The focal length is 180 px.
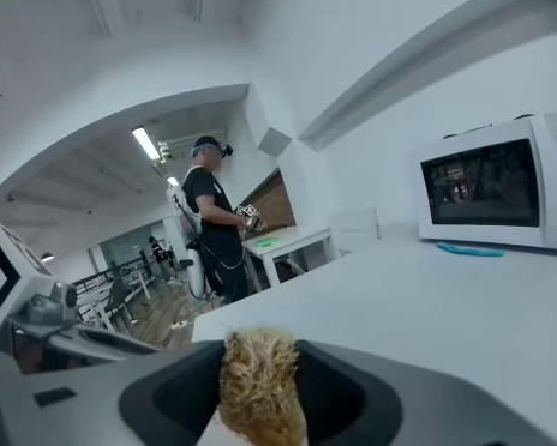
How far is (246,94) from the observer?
5.100ft

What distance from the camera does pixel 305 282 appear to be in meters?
0.441

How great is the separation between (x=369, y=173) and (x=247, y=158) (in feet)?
6.875

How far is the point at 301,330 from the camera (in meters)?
0.256

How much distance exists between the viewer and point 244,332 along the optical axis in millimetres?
92

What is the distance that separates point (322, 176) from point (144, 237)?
15.355 ft

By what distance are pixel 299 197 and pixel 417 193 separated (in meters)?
1.225

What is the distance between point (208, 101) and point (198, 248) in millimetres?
1345

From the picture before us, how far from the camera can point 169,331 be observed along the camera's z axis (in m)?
1.681

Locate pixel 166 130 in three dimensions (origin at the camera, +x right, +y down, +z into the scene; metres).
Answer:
(-2.080, -1.864, 2.983)

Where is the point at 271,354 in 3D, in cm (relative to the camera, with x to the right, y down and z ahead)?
(-0.2, 7.2, 8.4)

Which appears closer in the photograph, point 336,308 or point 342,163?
point 336,308

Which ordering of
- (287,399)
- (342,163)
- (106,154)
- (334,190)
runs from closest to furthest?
(287,399) → (342,163) → (334,190) → (106,154)

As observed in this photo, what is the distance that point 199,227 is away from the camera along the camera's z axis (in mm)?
1119

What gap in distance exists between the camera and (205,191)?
3.514 feet

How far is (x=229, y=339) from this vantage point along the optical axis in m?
0.089

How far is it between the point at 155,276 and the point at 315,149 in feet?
15.453

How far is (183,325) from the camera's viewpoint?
5.834 feet

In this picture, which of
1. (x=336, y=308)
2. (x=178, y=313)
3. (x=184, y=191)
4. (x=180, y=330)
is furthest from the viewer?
(x=178, y=313)

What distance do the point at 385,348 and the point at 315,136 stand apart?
1.526 metres

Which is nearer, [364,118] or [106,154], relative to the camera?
[364,118]

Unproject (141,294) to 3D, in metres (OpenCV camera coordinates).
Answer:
(-3.235, 1.607, 3.336)

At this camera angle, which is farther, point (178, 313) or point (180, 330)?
point (178, 313)
